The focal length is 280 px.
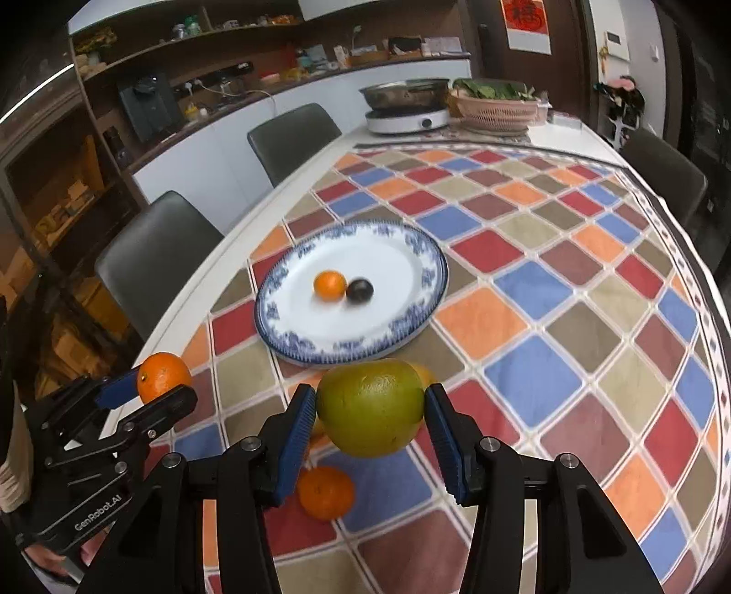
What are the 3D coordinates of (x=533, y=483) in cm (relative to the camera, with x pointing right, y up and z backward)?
(4.9, -5.0, -6.3)

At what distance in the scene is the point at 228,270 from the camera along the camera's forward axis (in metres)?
0.403

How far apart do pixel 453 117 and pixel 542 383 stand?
2.663 ft

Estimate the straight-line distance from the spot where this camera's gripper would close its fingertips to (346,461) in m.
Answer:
0.103

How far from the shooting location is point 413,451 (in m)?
0.190

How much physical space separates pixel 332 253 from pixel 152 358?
26.2 centimetres

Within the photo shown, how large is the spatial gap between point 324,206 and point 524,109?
541 mm

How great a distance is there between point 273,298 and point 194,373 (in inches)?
5.34

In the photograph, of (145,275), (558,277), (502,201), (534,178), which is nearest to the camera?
(558,277)

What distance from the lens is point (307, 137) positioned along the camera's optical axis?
0.823m

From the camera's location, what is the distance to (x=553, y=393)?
0.616ft

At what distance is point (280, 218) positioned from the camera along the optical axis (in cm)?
47.2

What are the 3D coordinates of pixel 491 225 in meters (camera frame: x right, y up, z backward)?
(0.159, 0.117, -0.332)

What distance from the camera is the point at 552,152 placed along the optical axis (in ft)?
1.544

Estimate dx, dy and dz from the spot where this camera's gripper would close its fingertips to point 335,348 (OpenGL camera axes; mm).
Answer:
(-32, 6, -122)

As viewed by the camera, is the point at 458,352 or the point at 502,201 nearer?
the point at 458,352

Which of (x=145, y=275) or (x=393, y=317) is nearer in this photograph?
(x=393, y=317)

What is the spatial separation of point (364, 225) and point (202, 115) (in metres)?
1.373

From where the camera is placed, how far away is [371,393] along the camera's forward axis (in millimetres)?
109

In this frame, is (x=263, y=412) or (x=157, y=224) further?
(x=157, y=224)

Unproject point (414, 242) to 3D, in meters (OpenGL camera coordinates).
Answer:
(0.053, 0.086, -0.323)

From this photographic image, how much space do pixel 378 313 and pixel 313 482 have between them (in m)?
0.169

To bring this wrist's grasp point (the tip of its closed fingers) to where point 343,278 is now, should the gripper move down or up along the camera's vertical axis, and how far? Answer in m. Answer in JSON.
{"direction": "up", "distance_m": 0.075}

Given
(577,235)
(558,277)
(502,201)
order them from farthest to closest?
(502,201) → (577,235) → (558,277)

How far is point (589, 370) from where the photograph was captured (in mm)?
188

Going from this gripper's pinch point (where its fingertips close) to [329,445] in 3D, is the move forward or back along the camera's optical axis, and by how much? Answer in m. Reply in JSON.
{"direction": "forward", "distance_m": 0.077}

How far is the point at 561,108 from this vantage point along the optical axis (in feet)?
3.693
